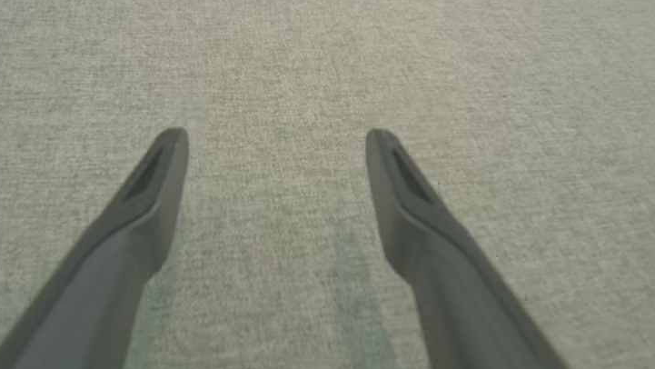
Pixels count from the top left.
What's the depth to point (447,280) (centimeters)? About 7.3 cm.
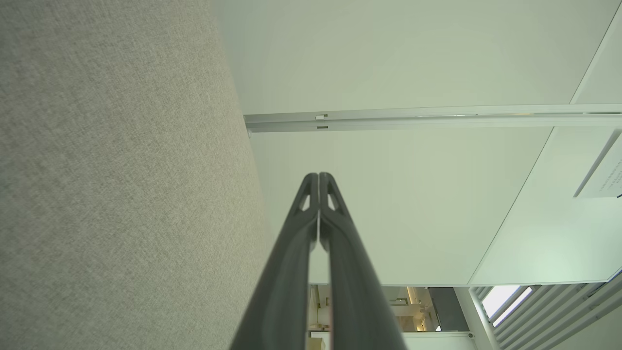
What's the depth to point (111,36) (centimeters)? About 15.2 cm.
